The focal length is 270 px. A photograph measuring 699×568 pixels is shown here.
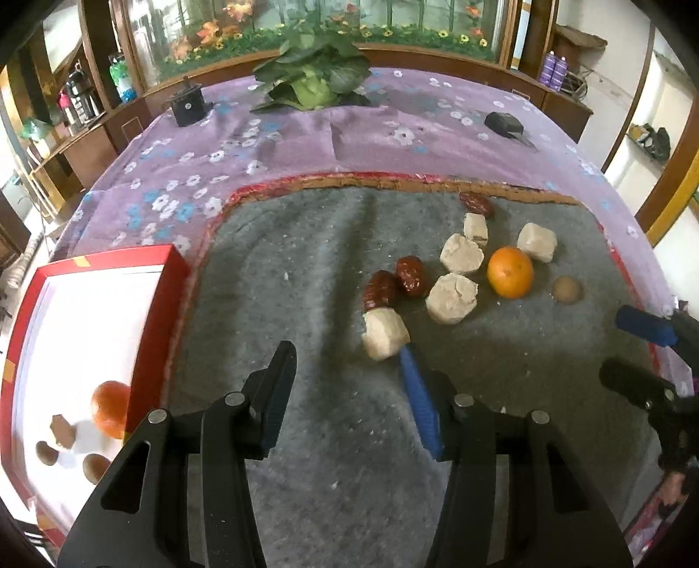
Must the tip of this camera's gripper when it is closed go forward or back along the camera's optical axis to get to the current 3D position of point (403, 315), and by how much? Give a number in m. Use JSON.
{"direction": "forward", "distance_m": 0.024}

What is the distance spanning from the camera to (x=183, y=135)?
31.8 centimetres

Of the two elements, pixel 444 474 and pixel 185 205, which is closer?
pixel 444 474

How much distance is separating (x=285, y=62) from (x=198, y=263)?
0.870ft

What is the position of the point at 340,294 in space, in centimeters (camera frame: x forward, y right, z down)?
(15.9, -0.3, 0.5)

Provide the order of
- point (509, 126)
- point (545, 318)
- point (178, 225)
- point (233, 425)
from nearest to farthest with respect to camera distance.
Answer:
1. point (233, 425)
2. point (545, 318)
3. point (178, 225)
4. point (509, 126)

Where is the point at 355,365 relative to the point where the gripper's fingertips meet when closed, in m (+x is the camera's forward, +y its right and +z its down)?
(0.008, 0.005, 0.008)

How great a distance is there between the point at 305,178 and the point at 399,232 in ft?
0.300

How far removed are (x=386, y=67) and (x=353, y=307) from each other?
4.061 feet

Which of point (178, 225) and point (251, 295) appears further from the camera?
point (178, 225)

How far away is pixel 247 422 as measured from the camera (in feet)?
0.233

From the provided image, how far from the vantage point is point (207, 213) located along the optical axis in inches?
8.20

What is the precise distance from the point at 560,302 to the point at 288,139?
313mm

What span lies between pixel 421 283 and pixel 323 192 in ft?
0.352

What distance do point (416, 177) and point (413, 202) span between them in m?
0.033

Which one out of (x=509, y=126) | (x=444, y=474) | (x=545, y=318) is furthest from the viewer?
(x=509, y=126)

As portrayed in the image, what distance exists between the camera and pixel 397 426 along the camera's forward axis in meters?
0.121

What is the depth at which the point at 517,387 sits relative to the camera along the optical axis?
12.8cm

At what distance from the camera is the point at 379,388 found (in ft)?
0.432

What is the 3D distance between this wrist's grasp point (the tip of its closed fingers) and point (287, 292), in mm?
57

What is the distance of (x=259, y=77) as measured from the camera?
0.276m

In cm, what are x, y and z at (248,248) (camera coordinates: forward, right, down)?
(17.9, -6.9, -2.6)

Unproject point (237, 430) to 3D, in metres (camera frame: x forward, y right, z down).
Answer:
(0.066, -0.032, 0.043)

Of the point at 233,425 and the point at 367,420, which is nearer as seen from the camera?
the point at 233,425

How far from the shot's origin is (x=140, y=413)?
0.102 meters

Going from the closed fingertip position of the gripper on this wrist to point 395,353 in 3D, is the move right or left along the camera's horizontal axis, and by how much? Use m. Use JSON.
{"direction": "right", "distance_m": 0.024}

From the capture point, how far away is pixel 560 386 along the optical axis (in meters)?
0.125
